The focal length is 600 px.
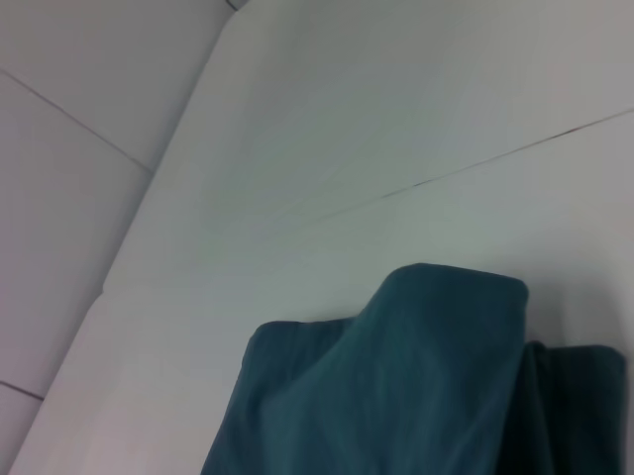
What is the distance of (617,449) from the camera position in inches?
9.75

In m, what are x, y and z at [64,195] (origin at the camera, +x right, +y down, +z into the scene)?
(-0.383, -0.067, 0.901)

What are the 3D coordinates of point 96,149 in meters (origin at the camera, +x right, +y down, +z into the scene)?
(-0.353, -0.141, 0.944)

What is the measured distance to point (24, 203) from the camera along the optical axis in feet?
2.821

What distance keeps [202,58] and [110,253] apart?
40.4cm

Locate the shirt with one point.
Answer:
(415, 387)

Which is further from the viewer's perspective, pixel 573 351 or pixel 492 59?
pixel 492 59

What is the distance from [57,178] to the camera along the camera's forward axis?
89.7 centimetres

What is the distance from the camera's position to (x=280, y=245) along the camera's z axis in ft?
1.824

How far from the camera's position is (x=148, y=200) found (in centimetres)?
93.8

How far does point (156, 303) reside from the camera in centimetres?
70.8

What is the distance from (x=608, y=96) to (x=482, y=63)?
5.14 inches

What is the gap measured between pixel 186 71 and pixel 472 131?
2.495 ft

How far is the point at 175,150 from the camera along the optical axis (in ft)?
3.163

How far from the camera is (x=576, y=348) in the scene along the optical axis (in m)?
0.283

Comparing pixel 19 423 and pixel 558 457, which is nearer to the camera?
pixel 558 457

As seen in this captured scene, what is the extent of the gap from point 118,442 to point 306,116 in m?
0.389

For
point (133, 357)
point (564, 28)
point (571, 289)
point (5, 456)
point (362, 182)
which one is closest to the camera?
point (571, 289)
